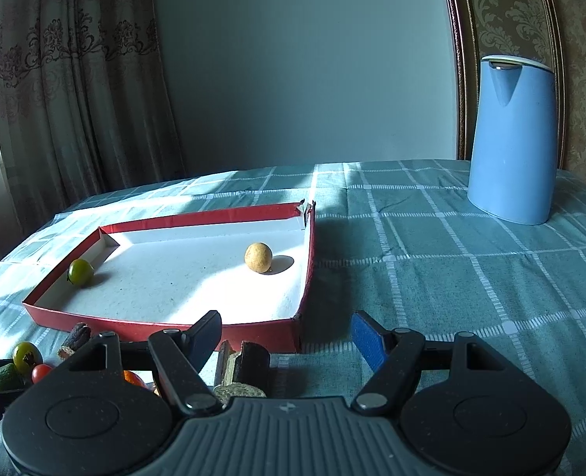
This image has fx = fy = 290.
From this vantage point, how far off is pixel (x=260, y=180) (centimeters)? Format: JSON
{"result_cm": 56.5}
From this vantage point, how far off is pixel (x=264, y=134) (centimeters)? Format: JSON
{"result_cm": 116.1}
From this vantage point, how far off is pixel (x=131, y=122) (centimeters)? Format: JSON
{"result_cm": 108.2}
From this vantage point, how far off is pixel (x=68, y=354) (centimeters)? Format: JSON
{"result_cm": 17.6}
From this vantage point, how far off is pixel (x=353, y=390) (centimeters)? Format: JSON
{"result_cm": 16.5}
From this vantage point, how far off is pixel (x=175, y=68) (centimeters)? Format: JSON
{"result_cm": 112.4}
